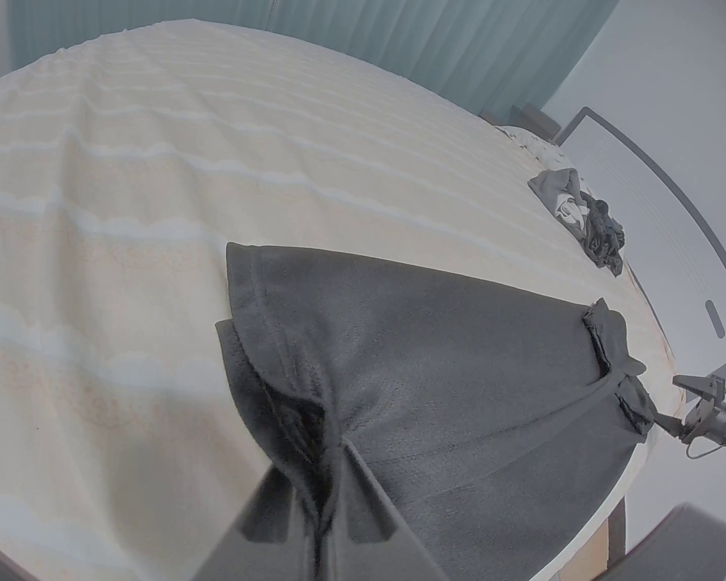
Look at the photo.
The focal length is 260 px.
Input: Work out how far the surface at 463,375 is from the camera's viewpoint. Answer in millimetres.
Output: 150mm
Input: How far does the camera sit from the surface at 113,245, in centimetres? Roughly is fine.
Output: 10cm
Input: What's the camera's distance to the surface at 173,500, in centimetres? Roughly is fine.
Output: 6cm
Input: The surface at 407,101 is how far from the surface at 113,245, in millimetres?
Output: 736mm
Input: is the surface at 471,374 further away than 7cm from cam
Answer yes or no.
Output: yes
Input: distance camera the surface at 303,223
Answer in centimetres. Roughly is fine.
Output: 16cm
